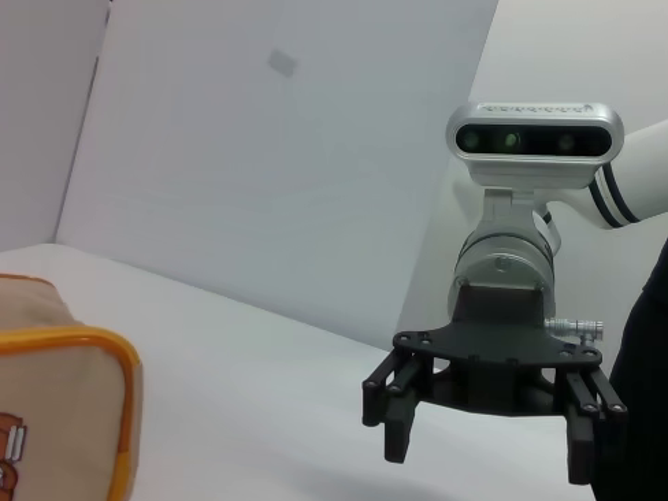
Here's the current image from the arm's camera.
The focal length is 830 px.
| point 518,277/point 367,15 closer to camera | point 518,277 |
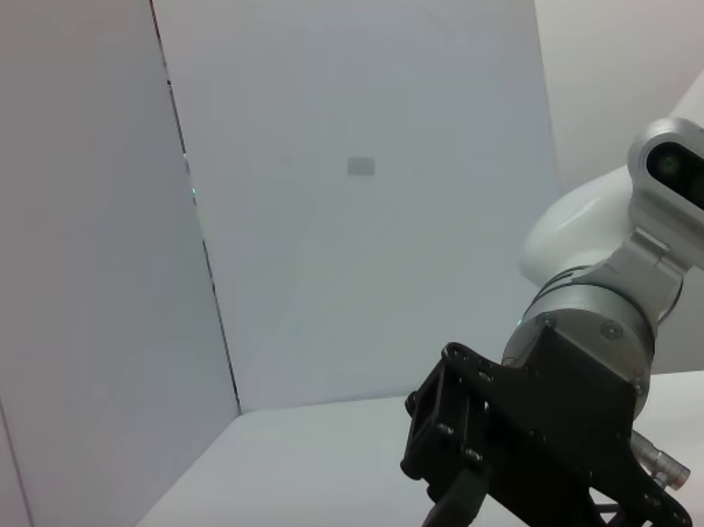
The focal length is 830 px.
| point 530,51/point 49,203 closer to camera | point 49,203 |
